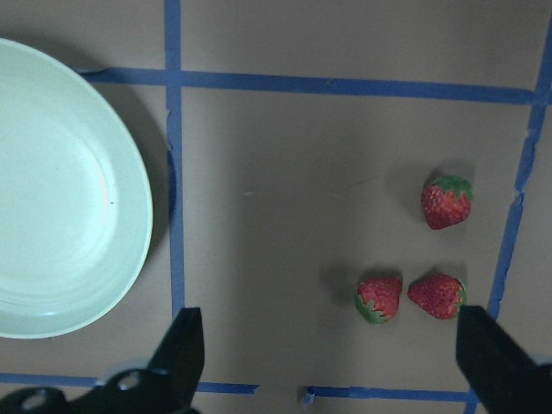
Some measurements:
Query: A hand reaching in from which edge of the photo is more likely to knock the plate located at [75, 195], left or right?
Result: Left
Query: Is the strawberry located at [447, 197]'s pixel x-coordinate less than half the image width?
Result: No
